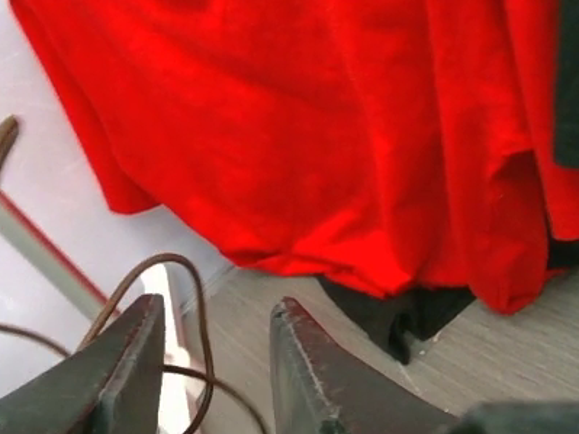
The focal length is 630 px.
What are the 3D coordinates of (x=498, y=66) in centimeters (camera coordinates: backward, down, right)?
(-32.4, -7.5, 10.2)

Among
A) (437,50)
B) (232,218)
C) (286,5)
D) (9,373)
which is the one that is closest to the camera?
(437,50)

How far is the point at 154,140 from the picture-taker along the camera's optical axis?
0.560 m

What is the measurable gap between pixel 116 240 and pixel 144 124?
17.7 centimetres

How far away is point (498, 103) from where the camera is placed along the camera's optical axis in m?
0.335

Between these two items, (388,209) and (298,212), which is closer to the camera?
(388,209)

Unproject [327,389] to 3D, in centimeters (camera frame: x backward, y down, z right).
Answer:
(-8.8, 2.4, 0.5)

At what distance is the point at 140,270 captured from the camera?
2.236ft

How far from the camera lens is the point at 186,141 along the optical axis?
54.2 cm

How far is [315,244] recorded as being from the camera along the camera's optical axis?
564 millimetres

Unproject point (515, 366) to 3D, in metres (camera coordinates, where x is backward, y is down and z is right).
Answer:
(-0.437, 0.101, 0.151)

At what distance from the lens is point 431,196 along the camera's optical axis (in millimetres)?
430

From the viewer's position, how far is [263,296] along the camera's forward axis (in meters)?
0.614

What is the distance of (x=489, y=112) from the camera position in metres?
0.340

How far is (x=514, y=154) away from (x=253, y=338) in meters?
0.307

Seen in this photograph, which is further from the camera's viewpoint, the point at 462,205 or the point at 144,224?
the point at 144,224

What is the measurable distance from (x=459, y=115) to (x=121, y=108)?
31.5 cm

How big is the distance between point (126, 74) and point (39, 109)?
0.136 m

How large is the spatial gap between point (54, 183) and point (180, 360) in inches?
9.01

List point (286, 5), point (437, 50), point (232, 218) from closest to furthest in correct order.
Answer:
point (437, 50), point (286, 5), point (232, 218)

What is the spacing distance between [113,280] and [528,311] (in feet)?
1.402

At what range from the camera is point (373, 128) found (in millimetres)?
397
